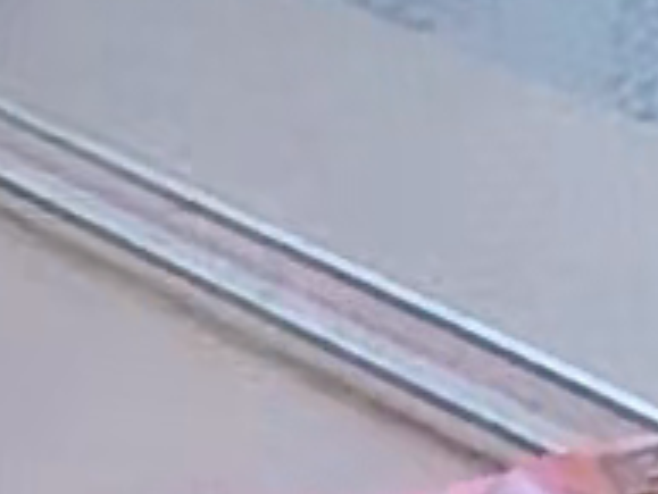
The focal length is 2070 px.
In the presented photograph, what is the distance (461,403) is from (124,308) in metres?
0.165

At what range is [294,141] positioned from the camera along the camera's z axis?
126.8 cm

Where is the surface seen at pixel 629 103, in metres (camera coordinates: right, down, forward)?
(0.152, -0.072, 1.041)

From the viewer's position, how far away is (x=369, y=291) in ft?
3.031

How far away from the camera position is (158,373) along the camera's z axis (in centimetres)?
95.6

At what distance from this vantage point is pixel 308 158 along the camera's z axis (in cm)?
128.0

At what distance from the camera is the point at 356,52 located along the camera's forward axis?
1.149 meters

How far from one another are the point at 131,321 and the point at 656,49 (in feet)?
1.096

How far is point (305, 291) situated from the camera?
930 millimetres

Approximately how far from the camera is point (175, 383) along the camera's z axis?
956mm

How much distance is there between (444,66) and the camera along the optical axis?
113.7cm

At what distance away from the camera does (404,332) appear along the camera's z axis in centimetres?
91.3

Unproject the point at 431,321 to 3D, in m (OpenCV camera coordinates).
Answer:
(0.045, 0.033, 0.908)

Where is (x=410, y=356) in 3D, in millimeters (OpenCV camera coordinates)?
(36, 48, 906)
